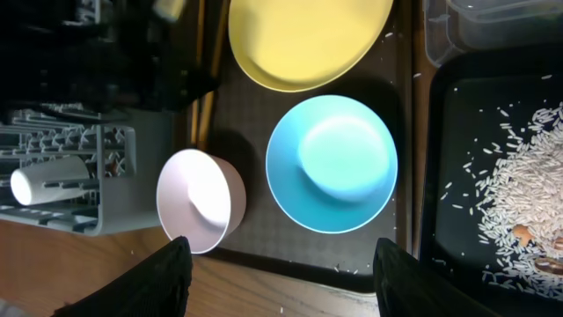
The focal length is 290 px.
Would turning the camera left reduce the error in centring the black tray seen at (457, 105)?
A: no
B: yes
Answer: A
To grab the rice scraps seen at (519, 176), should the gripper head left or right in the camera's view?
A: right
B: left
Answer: A
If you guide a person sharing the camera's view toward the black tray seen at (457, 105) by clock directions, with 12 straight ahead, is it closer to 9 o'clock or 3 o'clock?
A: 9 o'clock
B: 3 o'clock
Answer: B
